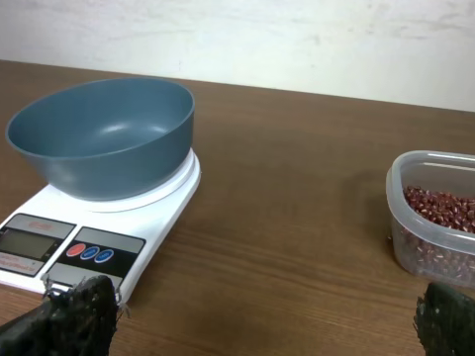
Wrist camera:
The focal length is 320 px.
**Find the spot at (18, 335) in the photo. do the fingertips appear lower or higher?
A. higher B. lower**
A. higher

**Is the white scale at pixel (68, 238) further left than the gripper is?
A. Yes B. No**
A. Yes

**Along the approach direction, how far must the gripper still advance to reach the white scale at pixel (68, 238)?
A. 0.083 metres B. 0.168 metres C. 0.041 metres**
B. 0.168 metres

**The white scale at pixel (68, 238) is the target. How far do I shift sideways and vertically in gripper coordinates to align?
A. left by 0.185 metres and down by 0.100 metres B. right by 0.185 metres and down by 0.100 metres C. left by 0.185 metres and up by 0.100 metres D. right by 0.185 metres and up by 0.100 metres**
A. left by 0.185 metres and down by 0.100 metres

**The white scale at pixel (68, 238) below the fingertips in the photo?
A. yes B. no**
B. no

